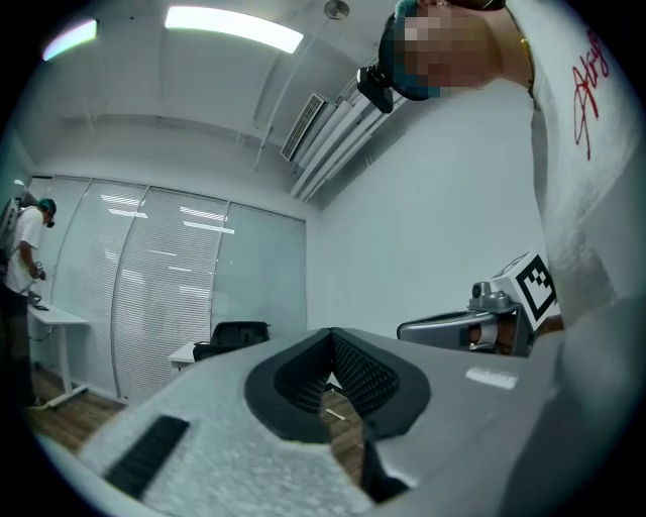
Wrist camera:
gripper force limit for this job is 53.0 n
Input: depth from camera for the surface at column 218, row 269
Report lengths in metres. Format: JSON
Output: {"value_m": 1.53}
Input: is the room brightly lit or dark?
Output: brightly lit
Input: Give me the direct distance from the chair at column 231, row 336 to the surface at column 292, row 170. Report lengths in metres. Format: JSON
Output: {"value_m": 2.71}
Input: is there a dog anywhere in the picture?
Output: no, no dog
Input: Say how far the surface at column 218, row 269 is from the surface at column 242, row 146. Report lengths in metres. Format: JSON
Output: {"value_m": 2.17}
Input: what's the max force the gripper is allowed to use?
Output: 53.0 n
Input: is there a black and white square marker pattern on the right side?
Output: yes, there is
